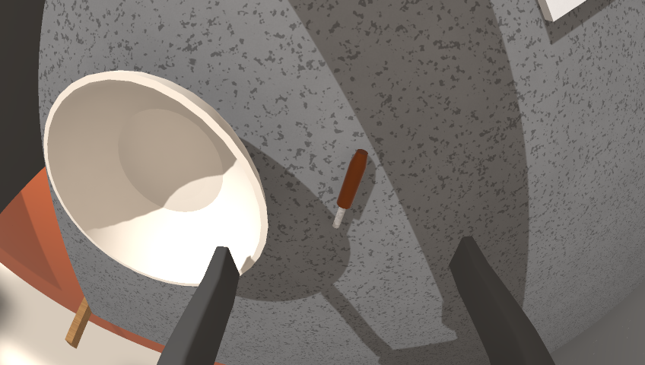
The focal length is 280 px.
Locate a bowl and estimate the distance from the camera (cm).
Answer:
(154, 176), 14.0 cm

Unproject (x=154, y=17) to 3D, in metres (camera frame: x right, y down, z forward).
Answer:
(-0.075, -0.074, 0.094)

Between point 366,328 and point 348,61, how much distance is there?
25.2 cm

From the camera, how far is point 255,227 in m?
0.128

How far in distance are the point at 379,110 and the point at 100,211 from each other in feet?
0.554

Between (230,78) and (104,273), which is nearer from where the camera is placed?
(230,78)

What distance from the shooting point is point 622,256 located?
234mm

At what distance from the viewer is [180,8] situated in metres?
0.094

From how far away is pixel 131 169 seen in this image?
0.137 metres

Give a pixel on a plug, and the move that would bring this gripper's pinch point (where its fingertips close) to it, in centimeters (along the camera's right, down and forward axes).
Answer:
(351, 184), offset (0.3, -3.4, 1.8)

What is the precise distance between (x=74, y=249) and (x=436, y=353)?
471 millimetres

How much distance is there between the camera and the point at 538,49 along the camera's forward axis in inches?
3.97

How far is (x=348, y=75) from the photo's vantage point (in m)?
0.115

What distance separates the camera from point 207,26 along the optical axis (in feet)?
0.327

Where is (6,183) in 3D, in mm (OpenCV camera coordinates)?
(-584, 2, 279)

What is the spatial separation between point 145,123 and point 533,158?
22.2 cm

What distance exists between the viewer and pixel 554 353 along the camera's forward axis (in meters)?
0.514

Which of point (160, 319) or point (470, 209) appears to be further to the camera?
point (160, 319)

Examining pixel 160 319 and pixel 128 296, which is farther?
pixel 160 319
